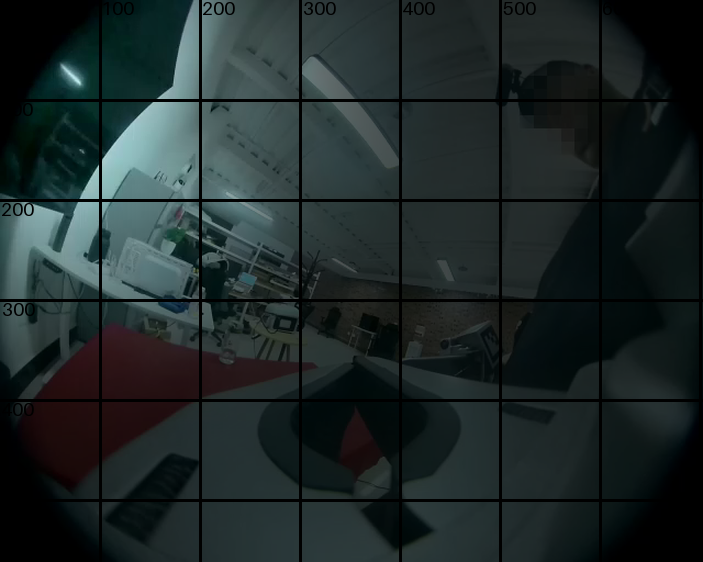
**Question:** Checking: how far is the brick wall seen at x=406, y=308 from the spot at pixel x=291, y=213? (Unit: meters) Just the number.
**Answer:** 4.1

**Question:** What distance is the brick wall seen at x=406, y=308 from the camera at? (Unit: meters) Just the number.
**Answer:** 4.7

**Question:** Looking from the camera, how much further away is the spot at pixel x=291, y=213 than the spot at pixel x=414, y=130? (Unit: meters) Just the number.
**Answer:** 2.5

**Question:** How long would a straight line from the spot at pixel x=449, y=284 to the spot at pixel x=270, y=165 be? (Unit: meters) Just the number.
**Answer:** 4.9

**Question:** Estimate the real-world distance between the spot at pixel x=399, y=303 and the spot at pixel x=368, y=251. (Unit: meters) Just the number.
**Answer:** 1.8

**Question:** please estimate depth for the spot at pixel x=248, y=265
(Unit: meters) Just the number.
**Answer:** 3.8

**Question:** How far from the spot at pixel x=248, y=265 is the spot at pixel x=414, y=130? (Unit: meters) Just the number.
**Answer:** 4.3

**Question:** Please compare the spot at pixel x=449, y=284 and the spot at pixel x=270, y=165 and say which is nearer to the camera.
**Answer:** spot at pixel x=270, y=165

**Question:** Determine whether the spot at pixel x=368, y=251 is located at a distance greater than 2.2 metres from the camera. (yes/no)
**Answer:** yes

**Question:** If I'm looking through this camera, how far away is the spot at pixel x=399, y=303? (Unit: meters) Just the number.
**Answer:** 4.9

